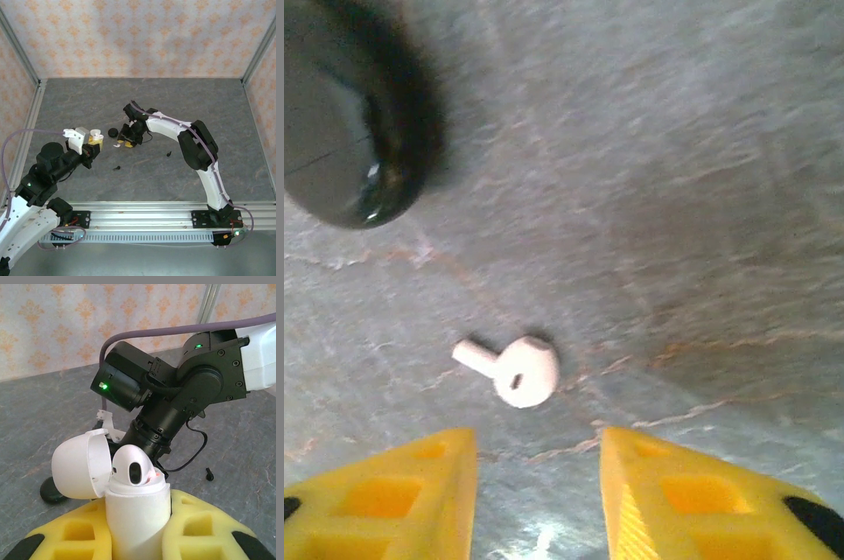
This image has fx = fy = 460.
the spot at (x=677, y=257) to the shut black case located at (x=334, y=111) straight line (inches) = 2.8
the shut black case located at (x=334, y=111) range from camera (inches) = 3.3
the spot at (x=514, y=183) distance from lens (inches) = 3.7
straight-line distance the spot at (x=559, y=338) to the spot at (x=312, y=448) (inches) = 9.3
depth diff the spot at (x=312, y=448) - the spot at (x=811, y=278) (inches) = 7.6
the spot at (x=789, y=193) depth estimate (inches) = 2.8
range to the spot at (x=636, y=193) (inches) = 3.2
